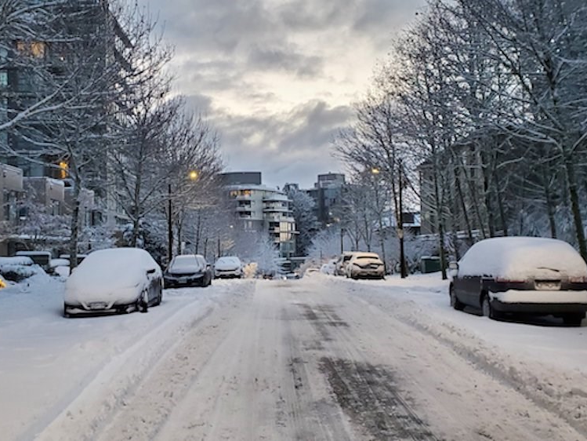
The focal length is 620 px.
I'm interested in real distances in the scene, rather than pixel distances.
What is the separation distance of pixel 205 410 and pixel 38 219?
3167cm

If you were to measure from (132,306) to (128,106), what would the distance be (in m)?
6.32

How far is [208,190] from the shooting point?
41.4 metres

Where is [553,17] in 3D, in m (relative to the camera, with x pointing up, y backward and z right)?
(4.88, -14.99, 6.27)

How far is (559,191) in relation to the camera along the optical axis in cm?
2940

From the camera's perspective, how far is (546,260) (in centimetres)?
1215

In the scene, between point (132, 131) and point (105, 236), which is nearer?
point (132, 131)

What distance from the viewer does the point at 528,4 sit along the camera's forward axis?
14846 millimetres

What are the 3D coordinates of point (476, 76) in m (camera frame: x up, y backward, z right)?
(4.21, -18.18, 5.34)

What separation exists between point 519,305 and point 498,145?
12.6 meters

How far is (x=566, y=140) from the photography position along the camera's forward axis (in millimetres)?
15883

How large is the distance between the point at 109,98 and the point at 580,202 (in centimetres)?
2202

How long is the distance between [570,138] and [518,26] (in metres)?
3.29

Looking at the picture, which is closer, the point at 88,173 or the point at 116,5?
the point at 116,5

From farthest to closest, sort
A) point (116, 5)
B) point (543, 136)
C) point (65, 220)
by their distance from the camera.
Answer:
point (65, 220) > point (116, 5) > point (543, 136)

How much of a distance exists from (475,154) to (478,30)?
12.1 meters

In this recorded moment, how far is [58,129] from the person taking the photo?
21464 mm

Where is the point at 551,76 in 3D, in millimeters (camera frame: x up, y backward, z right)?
(3395, -14676, 6086)

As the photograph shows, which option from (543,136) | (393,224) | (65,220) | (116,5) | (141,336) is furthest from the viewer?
(393,224)

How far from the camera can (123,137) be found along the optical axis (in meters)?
22.0

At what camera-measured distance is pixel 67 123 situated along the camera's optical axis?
19640 mm

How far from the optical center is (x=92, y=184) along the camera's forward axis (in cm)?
2808

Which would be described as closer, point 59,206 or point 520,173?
point 520,173
